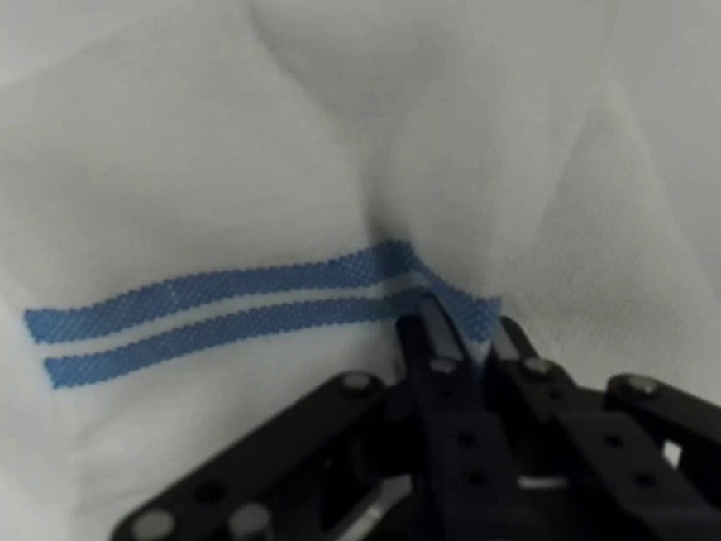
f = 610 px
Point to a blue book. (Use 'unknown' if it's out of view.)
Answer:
unknown
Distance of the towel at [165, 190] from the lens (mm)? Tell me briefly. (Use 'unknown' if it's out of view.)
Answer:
About 167 mm from the camera.
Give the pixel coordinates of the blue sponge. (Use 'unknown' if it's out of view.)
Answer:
unknown
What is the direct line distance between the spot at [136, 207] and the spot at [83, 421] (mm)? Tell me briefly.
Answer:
About 69 mm, straight-line.
